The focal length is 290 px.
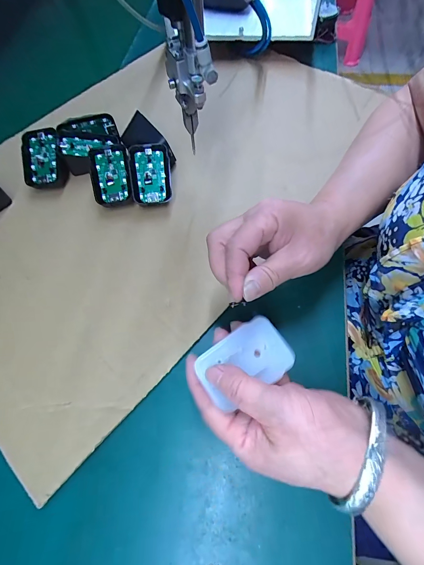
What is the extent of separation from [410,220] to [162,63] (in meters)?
0.450

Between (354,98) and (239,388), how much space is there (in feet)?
1.425

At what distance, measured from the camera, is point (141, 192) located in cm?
32.6

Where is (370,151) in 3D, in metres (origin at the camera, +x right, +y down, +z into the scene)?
(0.149, -0.124, 0.273)

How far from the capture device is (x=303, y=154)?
1.272ft

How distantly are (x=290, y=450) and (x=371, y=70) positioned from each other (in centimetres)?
204.2

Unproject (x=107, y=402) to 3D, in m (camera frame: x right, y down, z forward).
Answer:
(-0.089, 0.102, 0.247)

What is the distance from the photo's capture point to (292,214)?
20.4cm

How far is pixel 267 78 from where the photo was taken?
433 millimetres

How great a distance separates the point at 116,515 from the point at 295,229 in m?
0.249

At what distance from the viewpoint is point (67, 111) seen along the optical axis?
1.406 ft

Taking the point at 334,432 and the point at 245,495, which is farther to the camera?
the point at 245,495

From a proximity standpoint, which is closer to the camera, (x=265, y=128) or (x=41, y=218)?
(x=41, y=218)

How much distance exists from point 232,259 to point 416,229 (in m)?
0.124

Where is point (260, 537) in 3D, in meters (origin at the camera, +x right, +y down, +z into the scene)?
(0.035, 0.182, 0.208)

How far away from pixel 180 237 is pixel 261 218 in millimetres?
139

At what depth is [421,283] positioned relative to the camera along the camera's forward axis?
18.3cm

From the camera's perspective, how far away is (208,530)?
21.1 cm

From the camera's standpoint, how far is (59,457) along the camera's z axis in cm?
22.9

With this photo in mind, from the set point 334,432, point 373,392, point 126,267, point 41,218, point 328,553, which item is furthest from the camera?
point 41,218

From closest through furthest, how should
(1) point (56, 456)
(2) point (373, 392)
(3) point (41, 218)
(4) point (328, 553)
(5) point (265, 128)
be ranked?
(4) point (328, 553) → (1) point (56, 456) → (2) point (373, 392) → (3) point (41, 218) → (5) point (265, 128)

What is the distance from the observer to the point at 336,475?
0.153 meters

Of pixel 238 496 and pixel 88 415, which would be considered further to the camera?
pixel 88 415
